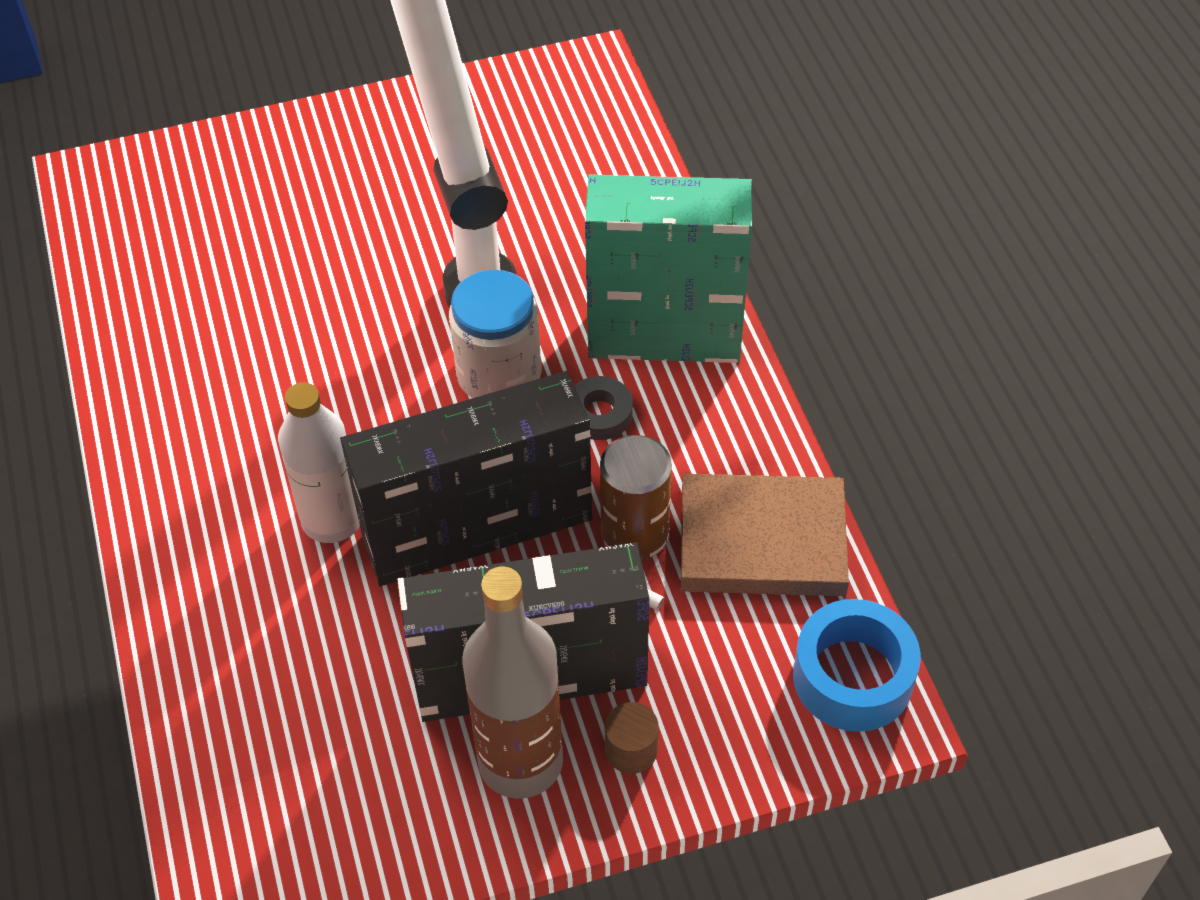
| depth to the spot at [701, 516] | 1.66m. |
| spatial distance the box seen at [558, 598] to the jar seen at [494, 332] | 0.33m. |
| the spot at [507, 624] distance from the spot at [701, 516] | 0.39m. |
